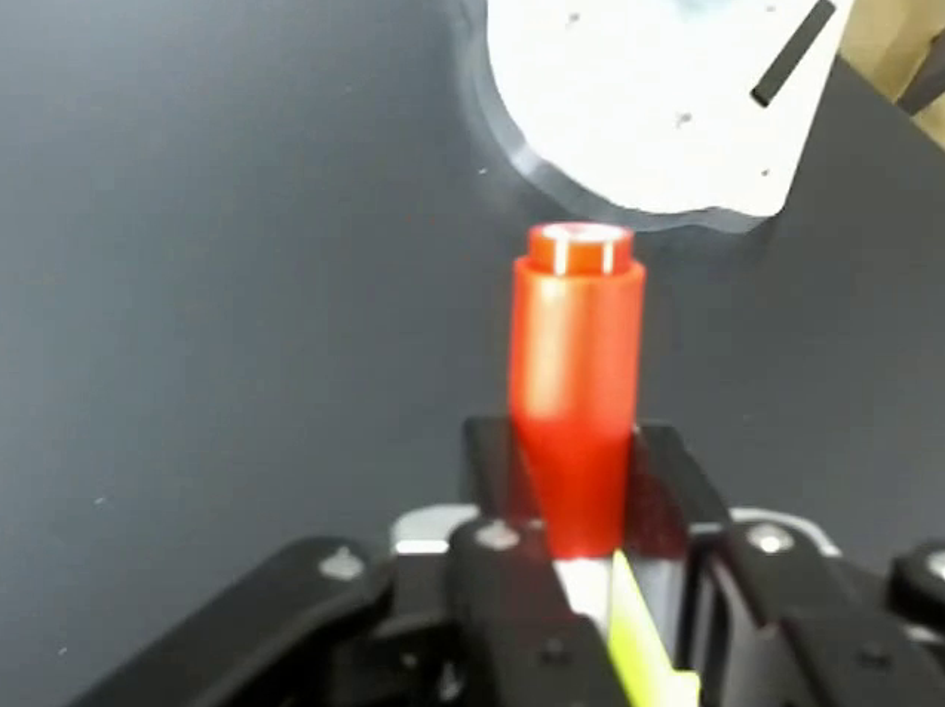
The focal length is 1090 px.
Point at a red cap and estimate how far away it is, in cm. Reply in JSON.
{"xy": [570, 246], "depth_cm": 15.6}
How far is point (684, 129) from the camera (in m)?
0.488
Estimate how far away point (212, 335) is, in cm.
40.8
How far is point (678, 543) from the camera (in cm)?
13.9
